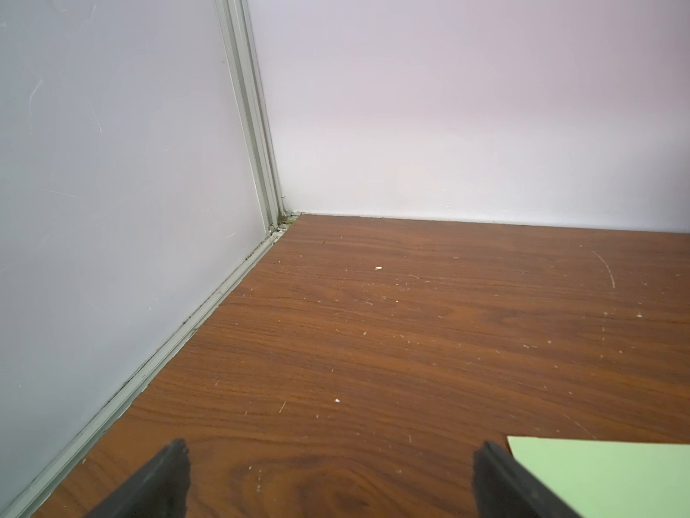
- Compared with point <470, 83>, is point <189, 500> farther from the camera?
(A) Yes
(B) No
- B
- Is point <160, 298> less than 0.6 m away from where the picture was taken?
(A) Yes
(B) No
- A
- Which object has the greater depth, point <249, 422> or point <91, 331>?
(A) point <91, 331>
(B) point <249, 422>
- A
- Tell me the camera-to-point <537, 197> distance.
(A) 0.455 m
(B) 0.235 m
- A
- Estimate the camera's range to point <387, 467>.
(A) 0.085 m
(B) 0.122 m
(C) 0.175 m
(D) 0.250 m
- C
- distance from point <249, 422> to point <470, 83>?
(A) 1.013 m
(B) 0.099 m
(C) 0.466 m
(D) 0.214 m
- C
